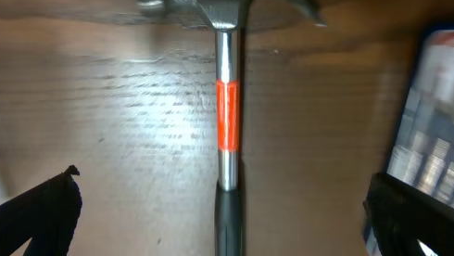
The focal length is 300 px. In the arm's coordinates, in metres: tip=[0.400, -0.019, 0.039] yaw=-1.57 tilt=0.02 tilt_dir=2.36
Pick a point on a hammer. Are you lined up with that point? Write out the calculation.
Hammer: pixel (223, 108)
Spot straight below the gripper: (222, 127)
Error right in the picture: about 0.001 m
Error up in the picture: about 0.009 m
Picture right, in the arm's axes = (cos(yaw), sin(yaw)) = (cos(-1.57), sin(-1.57)) = (0.001, -1.000)
Picture up, in the arm's axes = (-sin(yaw), cos(yaw)) = (1.000, 0.001)
Move = error right * picture right + error up * picture up = 0.001 * (0.001, -1.000) + 0.009 * (1.000, 0.001) = (0.009, -0.001) m
Target = tip + move = (0.400, -0.019) + (0.009, -0.001) = (0.409, -0.020) m
Length of the move = sqrt(0.009^2 + (-0.001)^2) = 0.009 m
Lined up (within 0.02 m)? 0.009 < 0.02, so yes
